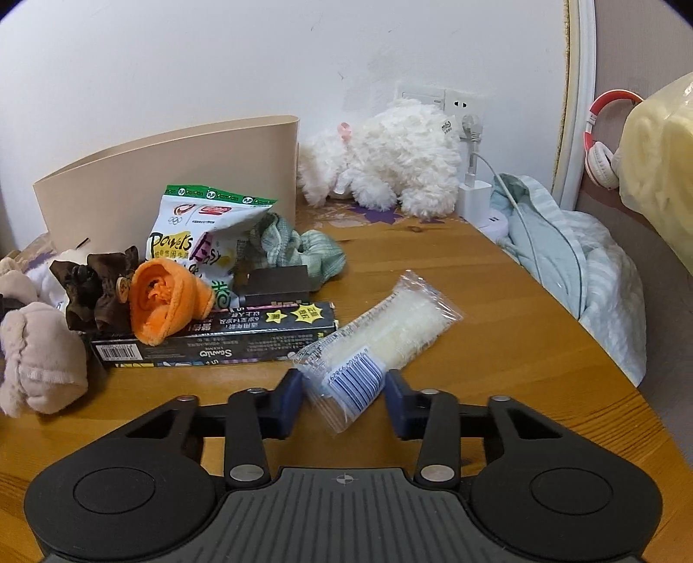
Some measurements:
> Tell me: the spot at pixel (x=162, y=292) or the spot at pixel (x=354, y=305), which is nearer the camera?
the spot at pixel (x=162, y=292)
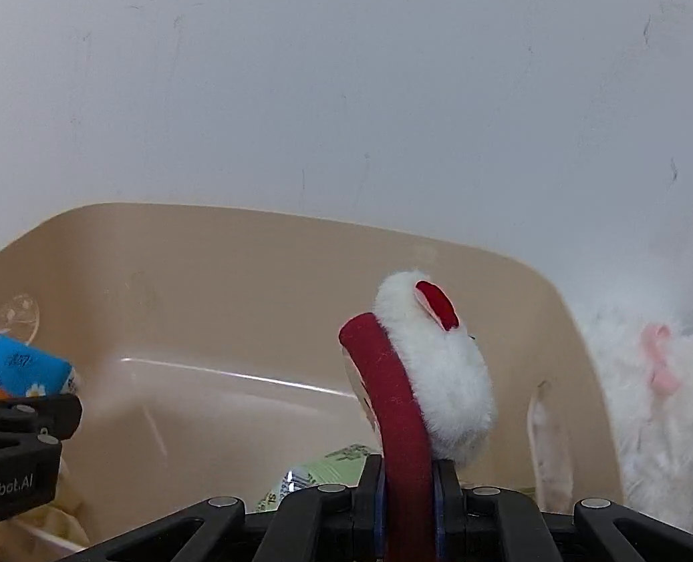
> Tell me: the spot at pixel (x=688, y=414) or the spot at pixel (x=174, y=56), which is nearer the camera?
the spot at pixel (x=688, y=414)
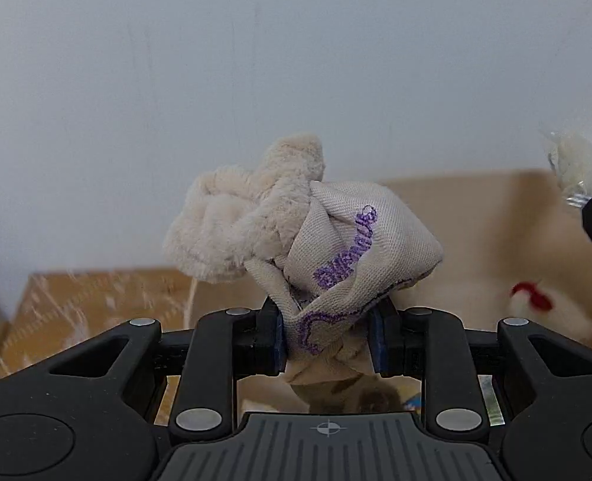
> Tell me: the spot at pixel (x=45, y=285) or the spot at pixel (x=135, y=150), which is nearer the camera?
the spot at pixel (x=135, y=150)
